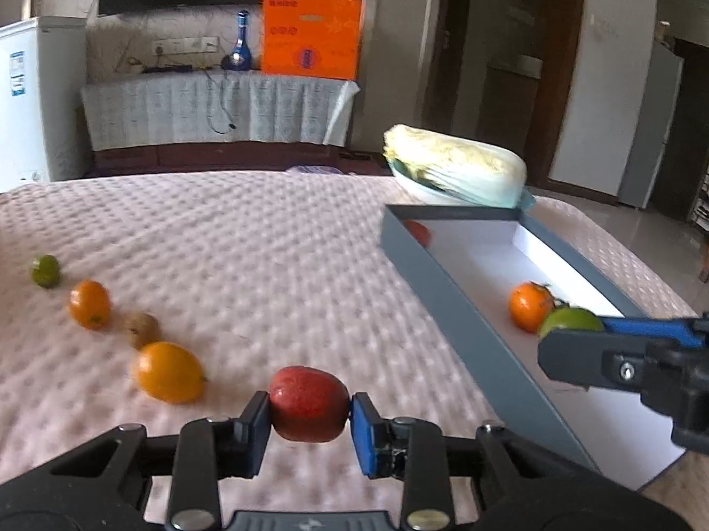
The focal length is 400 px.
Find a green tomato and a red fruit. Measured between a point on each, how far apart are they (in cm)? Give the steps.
Green tomato: pixel (571, 320), depth ≈ 12.8 cm
Red fruit: pixel (309, 410), depth ≈ 14.2 cm
Gap across the image ≈ 10.4 cm
Depth gap = 14.2 − 12.8 = 1.4 cm
Total distance = √(gap across the image² + depth gap²) = √(10.4² + 1.4²) = 10.5 cm
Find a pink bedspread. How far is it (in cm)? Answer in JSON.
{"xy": [232, 262], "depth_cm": 32.7}
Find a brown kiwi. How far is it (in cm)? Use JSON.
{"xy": [143, 328], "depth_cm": 22.7}
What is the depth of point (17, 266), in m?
0.296
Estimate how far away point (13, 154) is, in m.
1.264
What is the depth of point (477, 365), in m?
0.233
